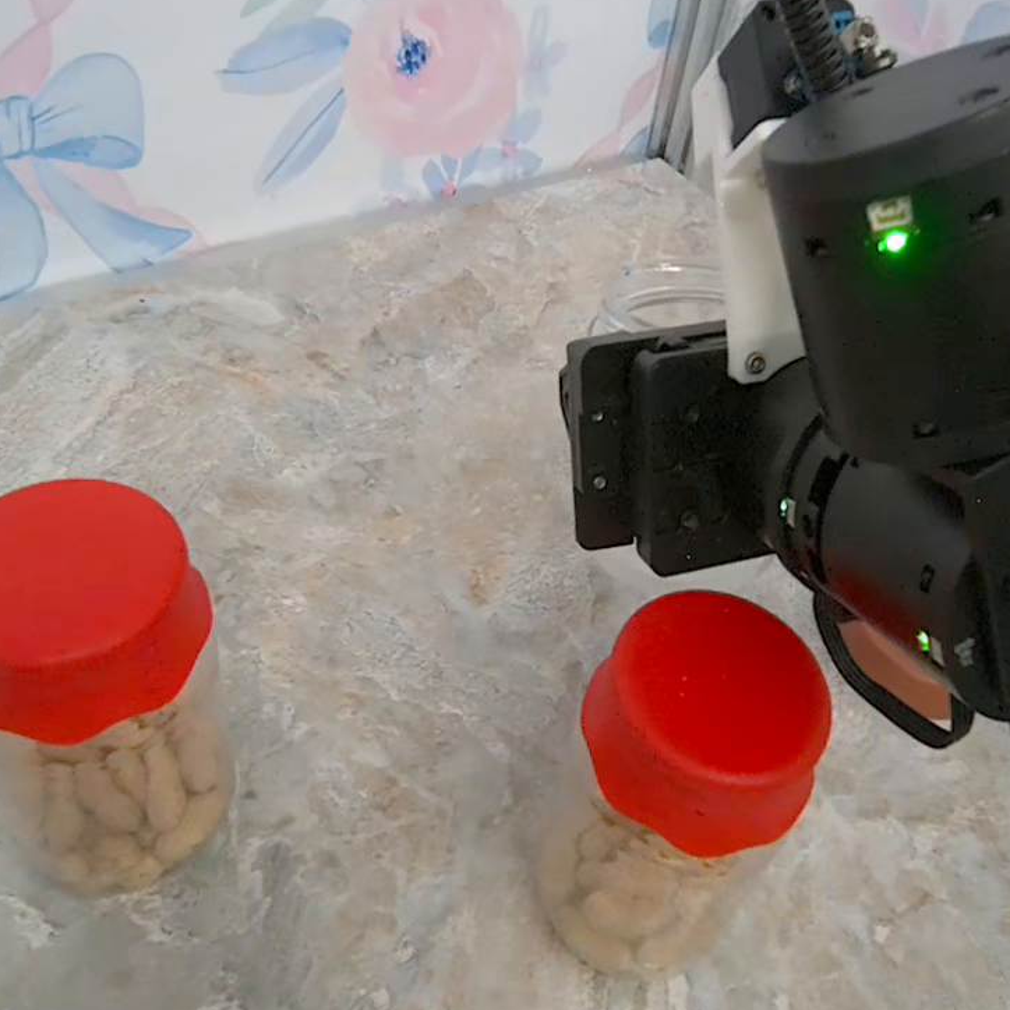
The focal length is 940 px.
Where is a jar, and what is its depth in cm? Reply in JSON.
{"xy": [67, 599], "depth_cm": 24.7}
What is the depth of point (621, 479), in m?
0.290
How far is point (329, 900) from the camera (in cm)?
33.6
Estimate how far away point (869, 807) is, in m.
0.395
